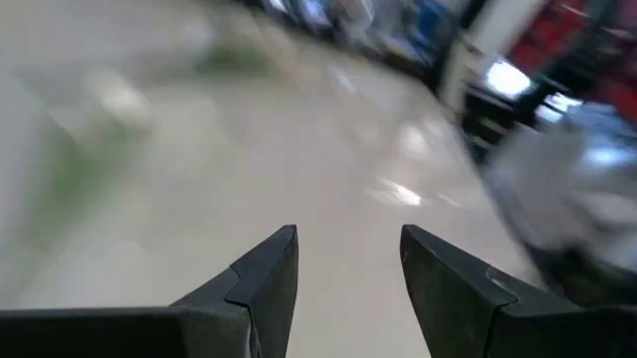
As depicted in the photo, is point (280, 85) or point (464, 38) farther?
point (464, 38)

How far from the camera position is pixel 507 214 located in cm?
38.9

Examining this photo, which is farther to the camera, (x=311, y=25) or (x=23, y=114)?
(x=311, y=25)

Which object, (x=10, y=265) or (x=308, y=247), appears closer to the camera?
(x=10, y=265)

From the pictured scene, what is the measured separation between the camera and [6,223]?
174 mm

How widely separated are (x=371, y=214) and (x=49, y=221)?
22.6 centimetres

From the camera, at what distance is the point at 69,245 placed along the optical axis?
0.18 meters

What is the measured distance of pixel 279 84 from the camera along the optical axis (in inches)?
15.72

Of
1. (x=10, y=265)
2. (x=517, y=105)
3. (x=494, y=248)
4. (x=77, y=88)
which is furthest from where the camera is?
(x=517, y=105)

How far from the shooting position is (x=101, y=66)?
0.30 meters

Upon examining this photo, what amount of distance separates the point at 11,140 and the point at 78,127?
1.47 inches

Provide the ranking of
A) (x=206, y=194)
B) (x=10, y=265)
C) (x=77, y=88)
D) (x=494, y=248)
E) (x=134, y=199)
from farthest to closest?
(x=494, y=248)
(x=77, y=88)
(x=206, y=194)
(x=134, y=199)
(x=10, y=265)

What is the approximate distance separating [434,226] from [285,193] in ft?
0.49

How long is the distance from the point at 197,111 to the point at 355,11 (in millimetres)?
374

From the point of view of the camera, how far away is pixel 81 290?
16.5cm

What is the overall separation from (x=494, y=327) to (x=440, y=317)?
0.02 m

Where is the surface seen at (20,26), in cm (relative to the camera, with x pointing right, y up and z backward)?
(-26.3, 13.4, -29.2)

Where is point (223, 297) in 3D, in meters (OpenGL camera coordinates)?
(-0.018, -0.022, -0.061)

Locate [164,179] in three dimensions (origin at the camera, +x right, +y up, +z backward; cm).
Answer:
(-10.9, 0.0, -23.5)

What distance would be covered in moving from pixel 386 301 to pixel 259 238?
0.10 meters

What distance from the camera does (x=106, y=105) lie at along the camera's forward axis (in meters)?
0.24

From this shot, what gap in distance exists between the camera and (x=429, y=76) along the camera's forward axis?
0.62m

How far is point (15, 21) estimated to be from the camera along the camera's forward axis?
0.968 ft
